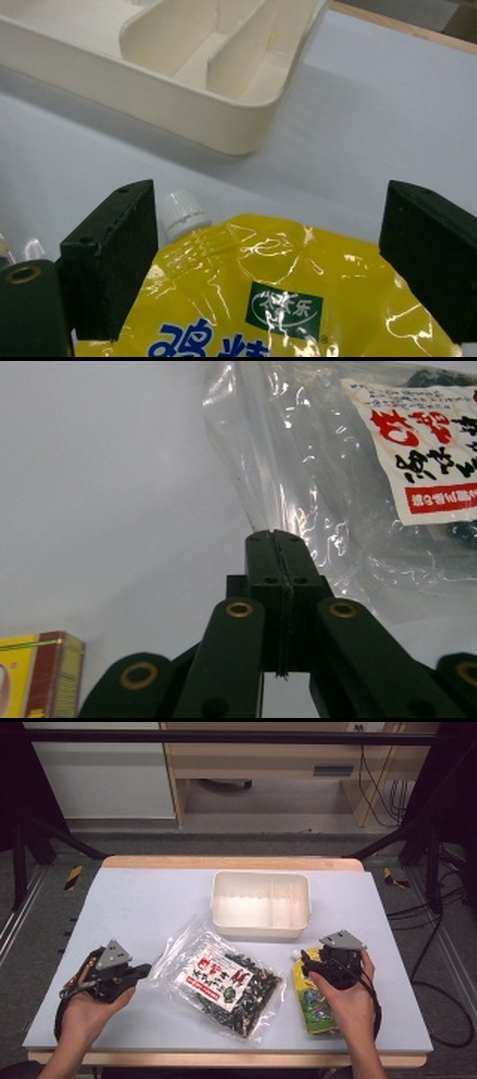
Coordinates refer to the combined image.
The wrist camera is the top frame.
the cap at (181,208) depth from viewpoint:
149 mm
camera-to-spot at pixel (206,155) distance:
198 mm
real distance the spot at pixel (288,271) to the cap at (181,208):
57 mm
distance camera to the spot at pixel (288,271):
147 mm
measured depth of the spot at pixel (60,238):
156 mm
